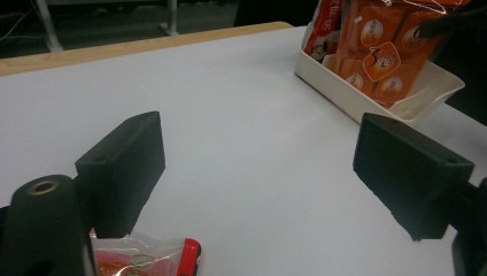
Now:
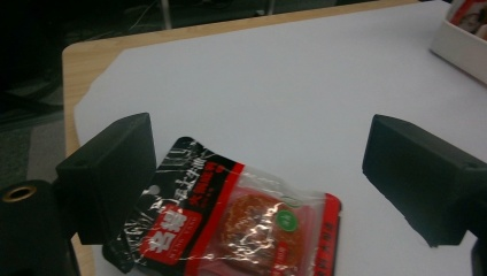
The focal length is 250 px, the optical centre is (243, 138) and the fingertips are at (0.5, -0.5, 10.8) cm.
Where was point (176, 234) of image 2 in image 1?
out of view
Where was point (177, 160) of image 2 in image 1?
out of view
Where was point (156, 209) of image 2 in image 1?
out of view
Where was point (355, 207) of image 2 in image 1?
[216, 247]
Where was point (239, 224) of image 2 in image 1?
out of view
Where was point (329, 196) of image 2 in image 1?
[188, 241]
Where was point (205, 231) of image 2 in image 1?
out of view
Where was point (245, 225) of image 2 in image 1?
out of view
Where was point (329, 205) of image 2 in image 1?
[186, 253]
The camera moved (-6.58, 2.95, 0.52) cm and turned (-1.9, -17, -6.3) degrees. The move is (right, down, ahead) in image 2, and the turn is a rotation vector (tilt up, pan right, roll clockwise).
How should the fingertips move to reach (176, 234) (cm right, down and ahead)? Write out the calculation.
Same point in image 1: out of view, so can't triangulate
Depth by eye ≈ 17.6 cm
Right of the camera = (x - centre x) × depth / focal length = (176 - 243) × 17.6 / 250 = -4.7 cm
Down from the camera = (y - centre y) × depth / focal length = (234 - 138) × 17.6 / 250 = 6.8 cm
From the fingertips = (right, down, depth) - fingertips = (-4.7, 6.8, 17.6) - (0.5, -0.5, 10.8) = (-5.2, 7.3, 6.8) cm
Would the fingertips close on that exact spot? no
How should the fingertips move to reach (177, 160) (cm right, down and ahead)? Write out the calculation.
Same point in image 1: out of view, so can't triangulate
Depth by eye ≈ 21.7 cm
Right of the camera = (x - centre x) × depth / focal length = (177 - 243) × 21.7 / 250 = -5.7 cm
Down from the camera = (y - centre y) × depth / focal length = (160 - 138) × 21.7 / 250 = 1.9 cm
From the fingertips = (right, down, depth) - fingertips = (-5.7, 1.9, 21.7) - (0.5, -0.5, 10.8) = (-6.2, 2.4, 10.9) cm
Would the fingertips close on that exact spot? no
